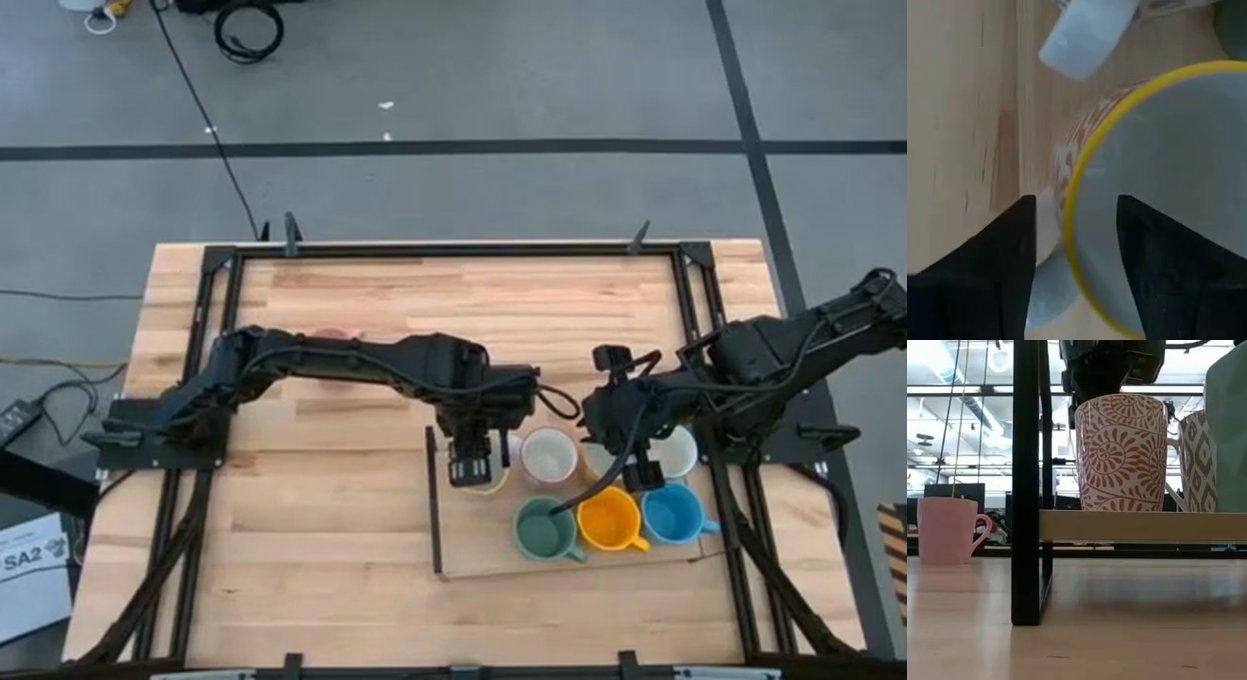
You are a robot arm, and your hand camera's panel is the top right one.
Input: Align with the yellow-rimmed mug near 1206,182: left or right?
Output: right
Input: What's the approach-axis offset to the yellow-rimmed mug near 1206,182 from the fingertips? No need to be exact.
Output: 3 centimeters
